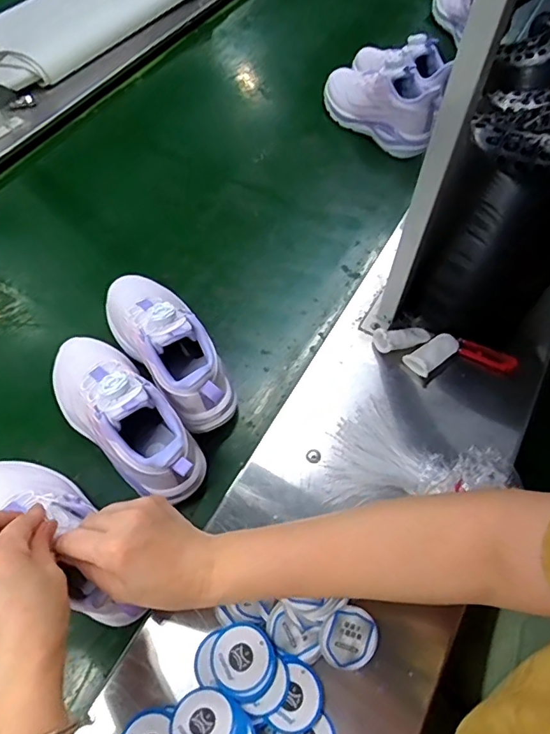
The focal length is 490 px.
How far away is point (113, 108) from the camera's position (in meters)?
0.839

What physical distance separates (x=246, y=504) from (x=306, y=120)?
2.434 ft

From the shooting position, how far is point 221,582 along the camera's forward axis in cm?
34.9

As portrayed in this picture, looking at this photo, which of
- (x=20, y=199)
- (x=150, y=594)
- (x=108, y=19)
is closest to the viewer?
(x=150, y=594)

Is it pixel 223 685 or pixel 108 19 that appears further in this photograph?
pixel 108 19

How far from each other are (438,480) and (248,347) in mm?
269

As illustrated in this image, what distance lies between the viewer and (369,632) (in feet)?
1.320

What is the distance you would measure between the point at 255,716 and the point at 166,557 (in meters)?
0.152

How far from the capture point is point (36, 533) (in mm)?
360

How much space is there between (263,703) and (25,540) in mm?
221

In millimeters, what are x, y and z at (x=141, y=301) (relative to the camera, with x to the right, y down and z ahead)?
(-149, -73, 547)

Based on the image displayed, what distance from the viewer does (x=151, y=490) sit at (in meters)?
0.476

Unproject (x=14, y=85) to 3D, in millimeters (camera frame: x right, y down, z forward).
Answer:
(-419, -453, 792)

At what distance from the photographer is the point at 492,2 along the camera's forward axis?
29.6 centimetres

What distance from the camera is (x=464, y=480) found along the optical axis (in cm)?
46.5

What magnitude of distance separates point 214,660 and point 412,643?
0.283m

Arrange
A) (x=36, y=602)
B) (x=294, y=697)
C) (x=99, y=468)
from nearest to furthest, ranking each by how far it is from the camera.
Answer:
1. (x=36, y=602)
2. (x=294, y=697)
3. (x=99, y=468)

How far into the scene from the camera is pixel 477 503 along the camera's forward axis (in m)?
0.344

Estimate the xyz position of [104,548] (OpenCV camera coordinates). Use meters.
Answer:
(-0.117, 0.124, 0.335)

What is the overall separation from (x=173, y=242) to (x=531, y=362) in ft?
1.605

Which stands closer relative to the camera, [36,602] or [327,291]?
[36,602]

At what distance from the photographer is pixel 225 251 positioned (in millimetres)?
676

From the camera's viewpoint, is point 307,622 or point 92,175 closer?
point 307,622
